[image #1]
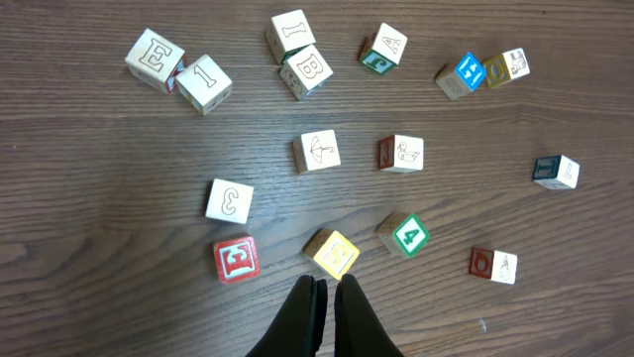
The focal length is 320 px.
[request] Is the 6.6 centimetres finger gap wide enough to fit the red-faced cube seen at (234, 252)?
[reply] yes
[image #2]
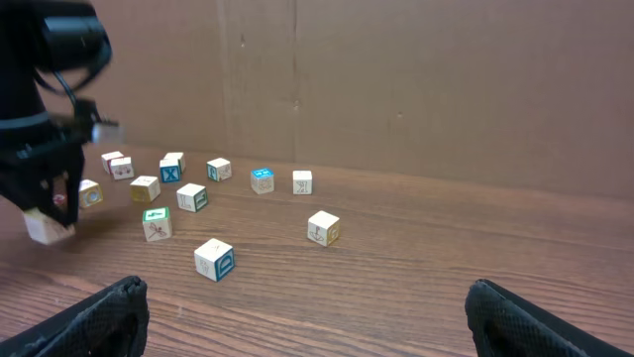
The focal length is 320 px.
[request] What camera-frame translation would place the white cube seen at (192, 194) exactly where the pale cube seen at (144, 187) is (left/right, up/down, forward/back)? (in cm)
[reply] 8.0 to the left, 0.9 up, 1.7 forward
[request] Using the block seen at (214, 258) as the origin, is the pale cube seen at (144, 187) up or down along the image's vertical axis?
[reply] up
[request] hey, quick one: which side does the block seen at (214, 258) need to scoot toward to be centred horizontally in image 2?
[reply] right
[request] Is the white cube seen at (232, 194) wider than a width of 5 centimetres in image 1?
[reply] no
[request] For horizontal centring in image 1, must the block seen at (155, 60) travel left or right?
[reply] right
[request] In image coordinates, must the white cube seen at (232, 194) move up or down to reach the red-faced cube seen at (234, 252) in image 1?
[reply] down
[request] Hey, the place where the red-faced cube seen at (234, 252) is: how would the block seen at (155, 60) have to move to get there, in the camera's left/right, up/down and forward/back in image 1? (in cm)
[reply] 5.6 to the right, 14.1 down, 0.8 forward
